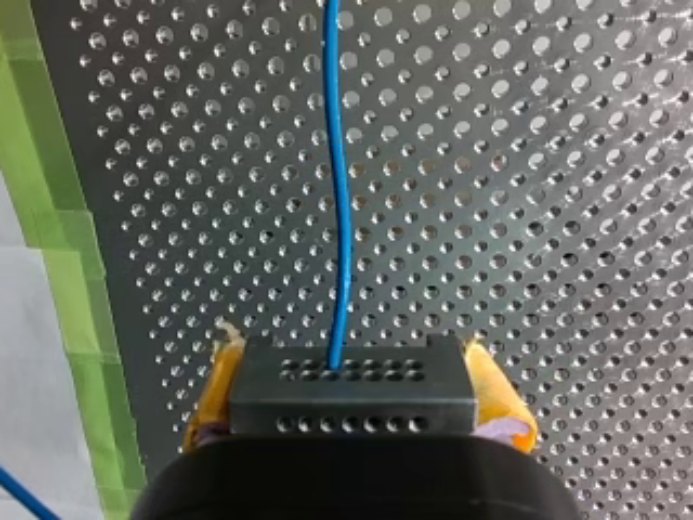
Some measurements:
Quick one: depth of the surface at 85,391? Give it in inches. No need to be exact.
19 in.
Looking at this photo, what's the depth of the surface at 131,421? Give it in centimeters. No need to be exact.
48 cm.
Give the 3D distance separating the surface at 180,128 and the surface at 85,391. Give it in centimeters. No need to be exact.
22 cm.
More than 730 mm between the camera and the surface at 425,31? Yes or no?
No.
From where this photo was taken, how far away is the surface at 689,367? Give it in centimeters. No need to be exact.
40 cm.
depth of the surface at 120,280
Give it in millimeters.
432 mm.
